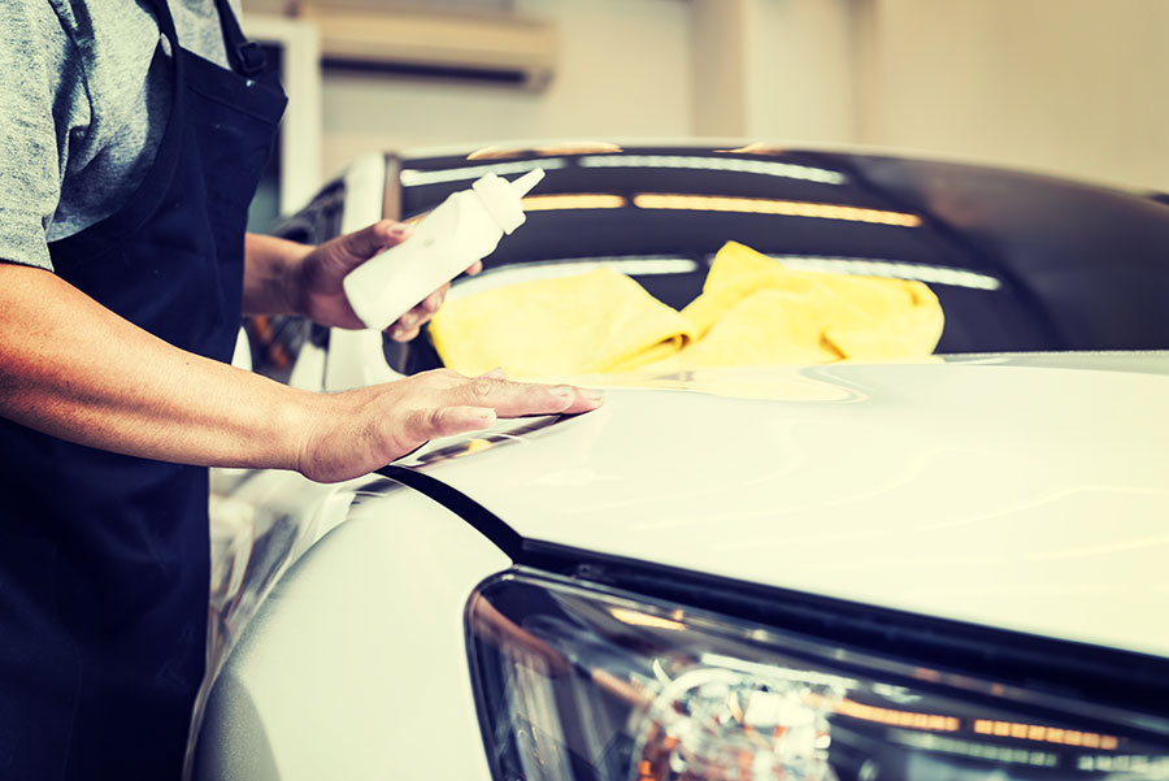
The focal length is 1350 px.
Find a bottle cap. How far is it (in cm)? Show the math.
Pixel: (505, 196)
Endpoints: (487, 212), (542, 169)
Size in the image = sqrt((542 - 487)^2 + (212 - 169)^2) = 70 px
Physical size: about 4.0 cm
Distance = focal length * physical size / size in the image = 1350 * 4.0 / 70 = 77.1 cm
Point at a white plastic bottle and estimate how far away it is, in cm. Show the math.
Pixel: (439, 248)
Endpoints: (356, 311), (540, 170)
Size in the image = sqrt((540 - 356)^2 + (311 - 170)^2) = 232 px
Physical size: about 13.6 cm
Distance = focal length * physical size / size in the image = 1350 * 13.6 / 232 = 79.1 cm
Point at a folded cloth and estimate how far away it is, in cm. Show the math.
Pixel: (691, 335)
Endpoints: (430, 332), (941, 312)
Size in the image = sqrt((941 - 430)^2 + (332 - 312)^2) = 511 px
Physical size: about 33.4 cm
Distance = focal length * physical size / size in the image = 1350 * 33.4 / 511 = 88.2 cm
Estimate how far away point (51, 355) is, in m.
0.590
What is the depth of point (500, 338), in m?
0.871
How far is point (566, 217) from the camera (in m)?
1.002
